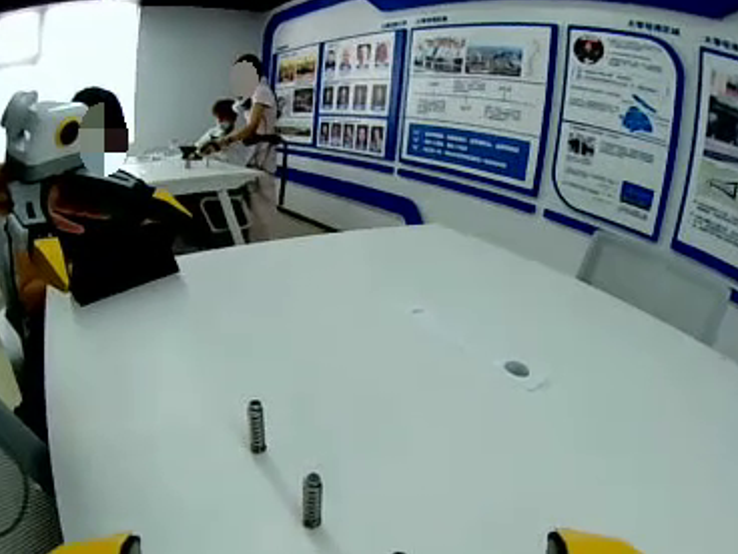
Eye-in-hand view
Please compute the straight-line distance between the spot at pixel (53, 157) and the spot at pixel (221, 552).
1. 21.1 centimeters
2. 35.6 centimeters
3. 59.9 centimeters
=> 2. 35.6 centimeters
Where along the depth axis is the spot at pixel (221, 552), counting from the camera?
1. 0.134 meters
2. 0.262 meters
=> 2. 0.262 meters
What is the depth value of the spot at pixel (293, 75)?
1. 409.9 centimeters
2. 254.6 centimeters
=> 1. 409.9 centimeters
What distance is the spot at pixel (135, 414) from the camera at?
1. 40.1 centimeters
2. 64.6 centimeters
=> 1. 40.1 centimeters
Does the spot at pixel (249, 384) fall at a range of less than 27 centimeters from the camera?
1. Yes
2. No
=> 2. No
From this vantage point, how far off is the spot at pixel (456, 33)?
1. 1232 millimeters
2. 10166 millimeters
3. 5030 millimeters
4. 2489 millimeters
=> 4. 2489 millimeters
